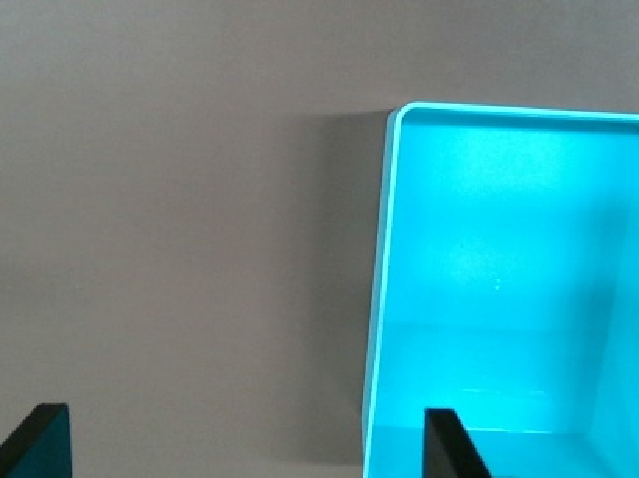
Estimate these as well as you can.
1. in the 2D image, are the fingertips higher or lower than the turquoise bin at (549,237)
lower
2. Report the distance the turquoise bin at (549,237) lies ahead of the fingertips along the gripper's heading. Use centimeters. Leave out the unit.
34.4
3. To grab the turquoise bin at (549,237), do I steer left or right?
right
